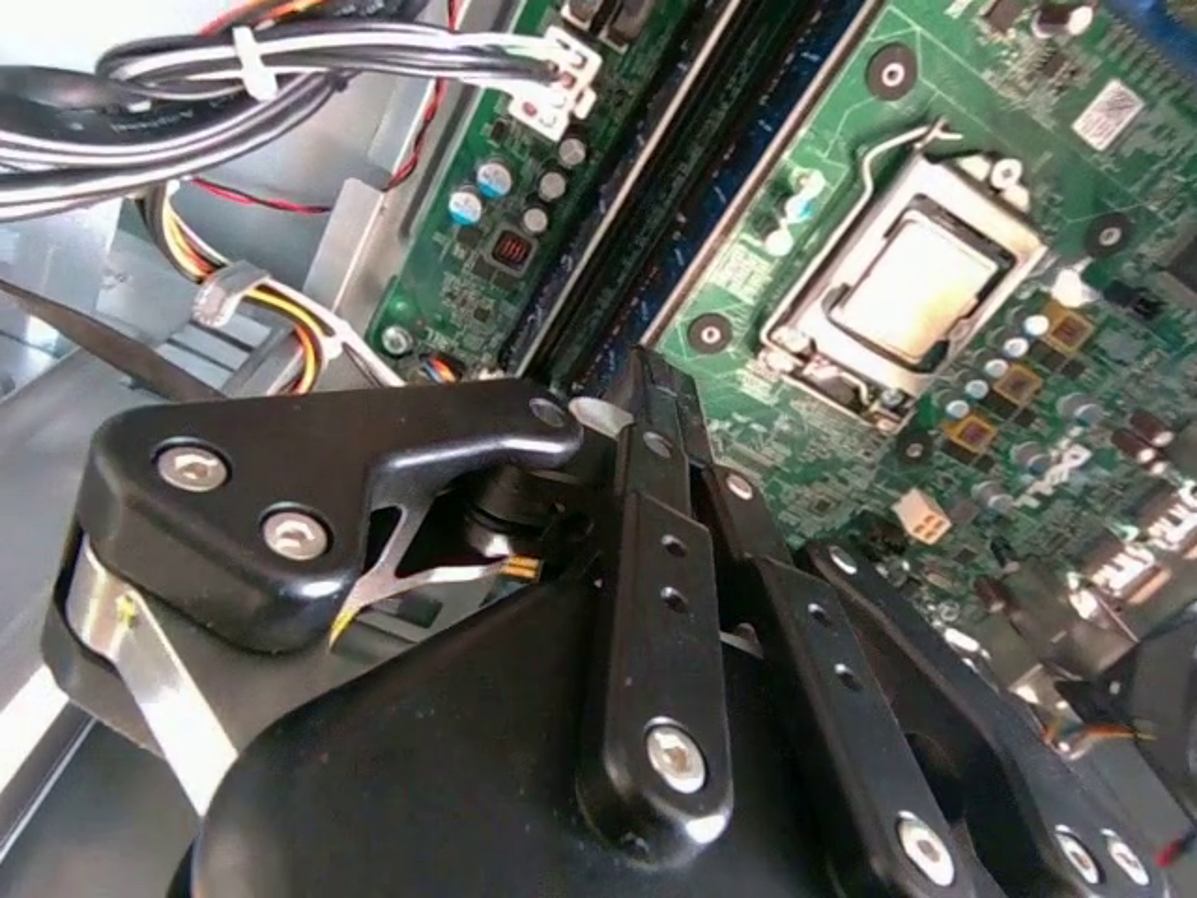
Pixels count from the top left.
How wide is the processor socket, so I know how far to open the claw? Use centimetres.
Measured across, the processor socket comes to 6.8 cm.

